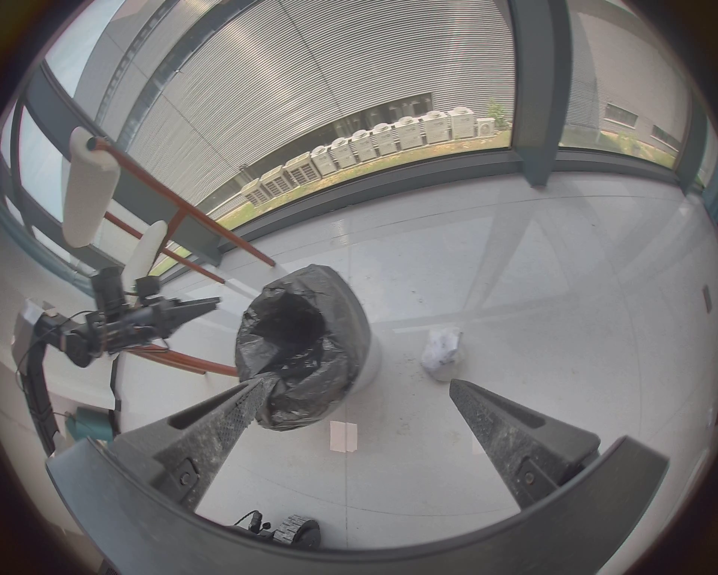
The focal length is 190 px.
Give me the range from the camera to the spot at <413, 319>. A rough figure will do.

I'd say 46 cm.

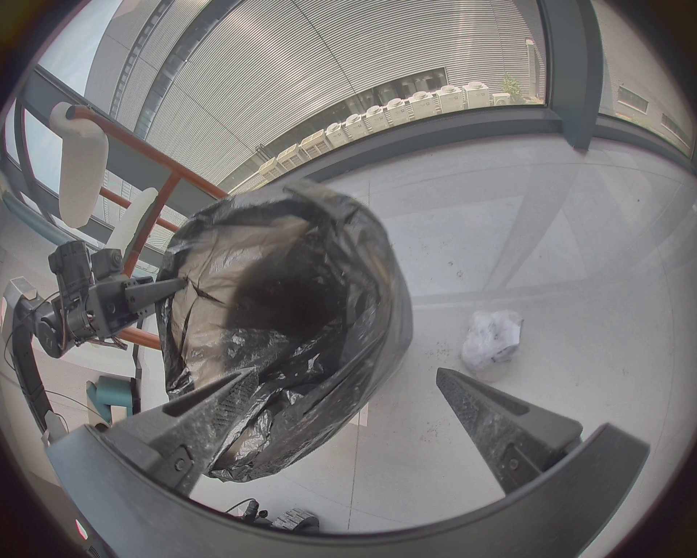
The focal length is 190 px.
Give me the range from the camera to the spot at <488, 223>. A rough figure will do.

I'd say 33 cm.

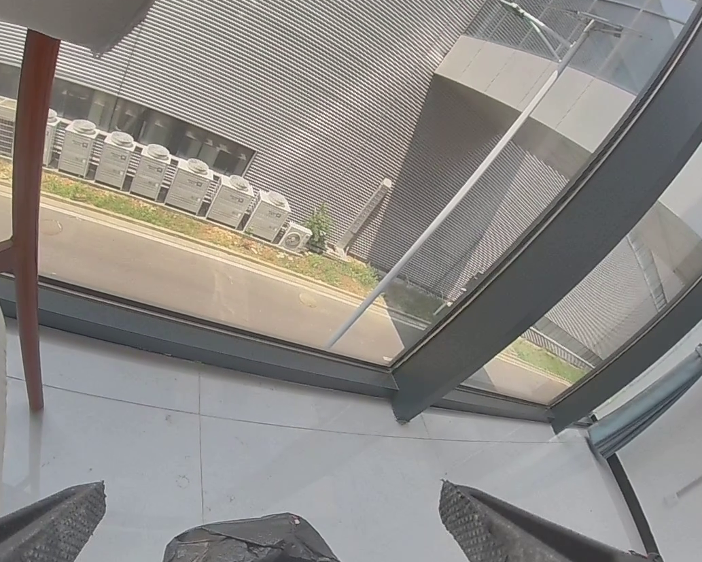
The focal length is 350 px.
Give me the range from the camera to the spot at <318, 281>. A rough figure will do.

I'd say 82 cm.

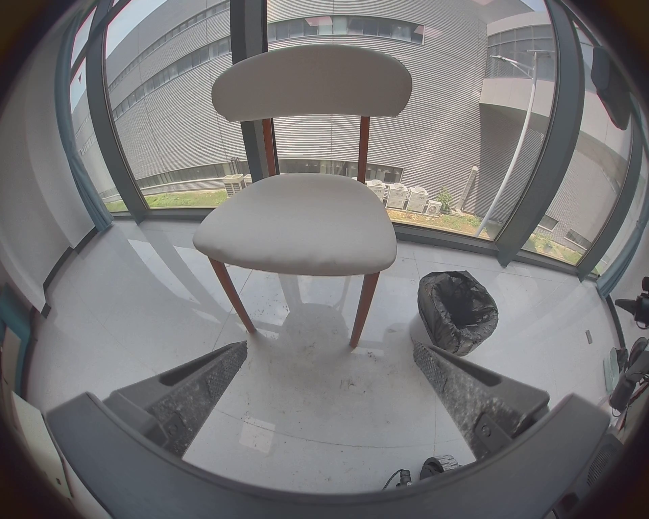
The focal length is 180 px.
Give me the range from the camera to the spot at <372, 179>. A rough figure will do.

I'd say 83 cm.

